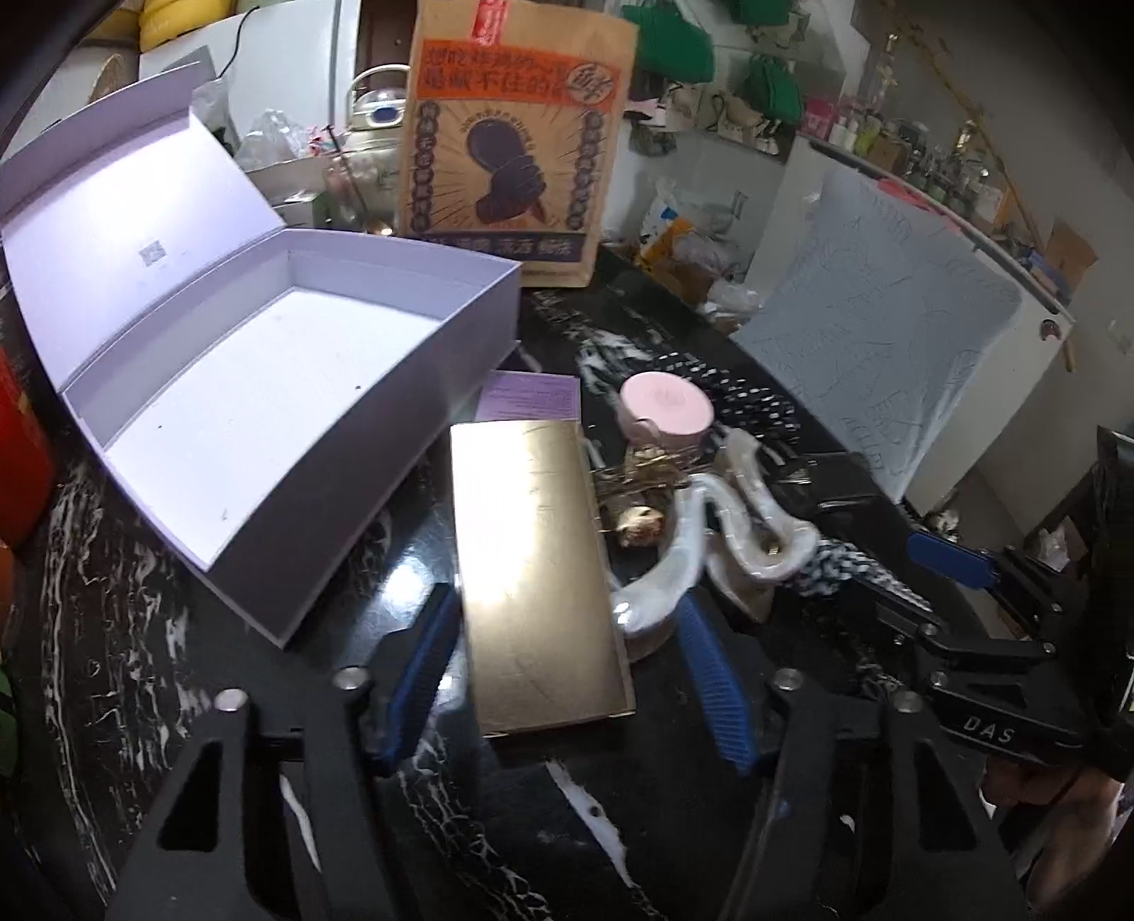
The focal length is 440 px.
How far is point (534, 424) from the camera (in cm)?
14.9
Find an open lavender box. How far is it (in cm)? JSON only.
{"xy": [397, 439], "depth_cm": 17.7}
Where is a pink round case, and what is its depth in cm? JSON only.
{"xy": [665, 410], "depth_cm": 21.8}
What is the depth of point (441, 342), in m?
0.183
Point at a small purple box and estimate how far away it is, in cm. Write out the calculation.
Location: (527, 397)
Edges: (480, 396), (580, 397)
Size in the image = √((580 - 480)² + (397 - 396)²) = 100 px
Physical size ≈ 5.1 cm
Distance = focal length · physical size / size in the image = 440 · 5.1 / 100 = 22.4 cm
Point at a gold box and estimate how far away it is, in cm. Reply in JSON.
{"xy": [537, 567], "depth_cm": 12.6}
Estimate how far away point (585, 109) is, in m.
0.219
